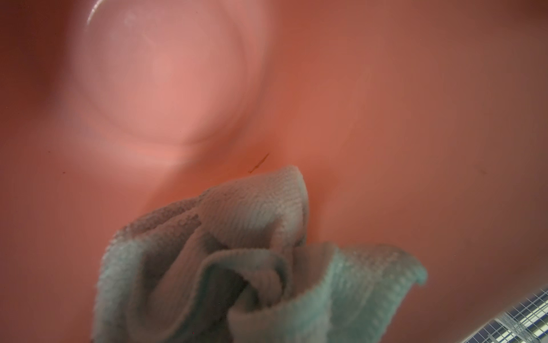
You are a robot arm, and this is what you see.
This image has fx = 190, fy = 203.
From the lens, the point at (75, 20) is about 3.8 inches away.
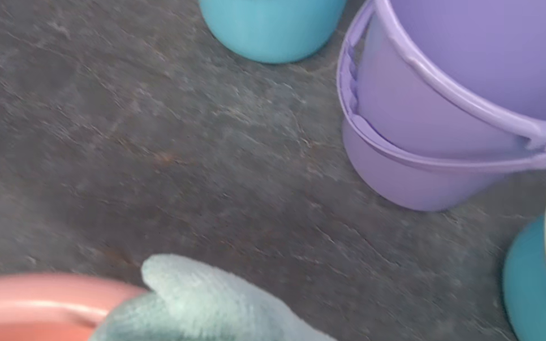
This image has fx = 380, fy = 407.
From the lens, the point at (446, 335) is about 13.4 inches away.
